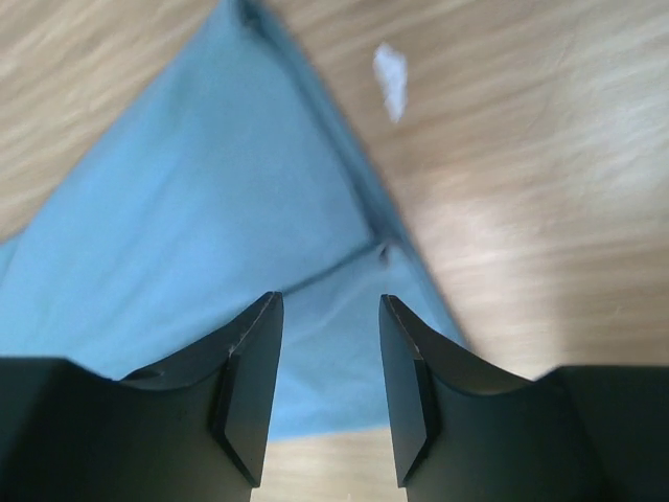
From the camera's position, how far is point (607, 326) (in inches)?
7.42

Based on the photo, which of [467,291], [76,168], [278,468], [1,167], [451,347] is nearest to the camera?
[451,347]

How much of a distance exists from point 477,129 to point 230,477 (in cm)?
14.8

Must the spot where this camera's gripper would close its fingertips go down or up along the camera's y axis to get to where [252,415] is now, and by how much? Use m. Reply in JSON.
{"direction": "down", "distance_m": 0.022}

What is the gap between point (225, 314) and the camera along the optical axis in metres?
0.264

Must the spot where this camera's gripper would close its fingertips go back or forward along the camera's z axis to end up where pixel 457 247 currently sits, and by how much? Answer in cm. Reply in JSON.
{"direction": "forward", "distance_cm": 4.3}

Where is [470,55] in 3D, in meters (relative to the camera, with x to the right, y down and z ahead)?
(0.051, -0.073, 0.153)

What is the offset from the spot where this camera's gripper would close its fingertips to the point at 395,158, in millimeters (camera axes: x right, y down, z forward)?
(29, -59, 32)

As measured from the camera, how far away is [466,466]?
60 millimetres

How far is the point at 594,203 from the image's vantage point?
0.164m

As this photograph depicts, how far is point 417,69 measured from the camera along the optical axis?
6.34 inches

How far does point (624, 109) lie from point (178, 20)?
18.5cm

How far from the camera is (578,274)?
181mm

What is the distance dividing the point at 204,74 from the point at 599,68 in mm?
160

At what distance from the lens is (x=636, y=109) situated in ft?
0.476

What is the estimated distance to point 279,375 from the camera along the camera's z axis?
0.915 ft

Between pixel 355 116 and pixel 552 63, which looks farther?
pixel 355 116

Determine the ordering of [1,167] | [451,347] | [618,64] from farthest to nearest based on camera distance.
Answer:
[1,167] → [618,64] → [451,347]

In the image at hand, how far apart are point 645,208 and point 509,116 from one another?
2.56 inches

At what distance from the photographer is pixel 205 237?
0.237m

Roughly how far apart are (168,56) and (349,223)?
116 mm

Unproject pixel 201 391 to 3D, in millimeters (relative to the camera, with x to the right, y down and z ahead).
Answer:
(-21, 22, 63)

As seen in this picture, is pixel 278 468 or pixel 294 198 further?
pixel 278 468

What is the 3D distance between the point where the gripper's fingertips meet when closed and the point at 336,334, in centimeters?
10.0

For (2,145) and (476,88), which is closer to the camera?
(476,88)

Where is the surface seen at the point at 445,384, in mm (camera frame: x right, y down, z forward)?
(17, 21, 65)

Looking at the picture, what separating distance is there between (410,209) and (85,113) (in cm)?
18.4
